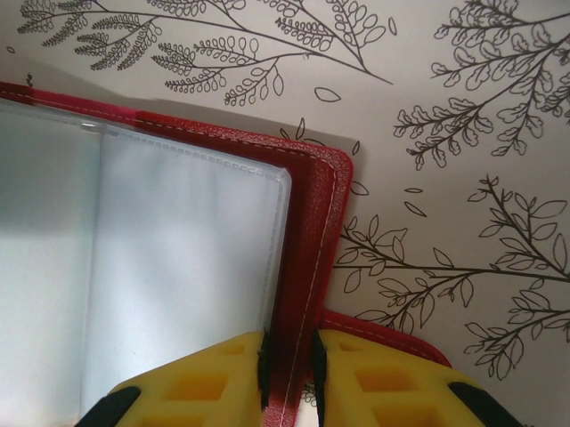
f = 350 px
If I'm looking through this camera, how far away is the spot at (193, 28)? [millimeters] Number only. 90
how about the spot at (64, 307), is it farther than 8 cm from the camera yes
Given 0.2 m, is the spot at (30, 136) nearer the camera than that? yes
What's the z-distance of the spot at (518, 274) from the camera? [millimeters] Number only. 78
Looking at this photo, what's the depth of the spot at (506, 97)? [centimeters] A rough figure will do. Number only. 7
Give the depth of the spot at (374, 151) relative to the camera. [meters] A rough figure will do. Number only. 0.08
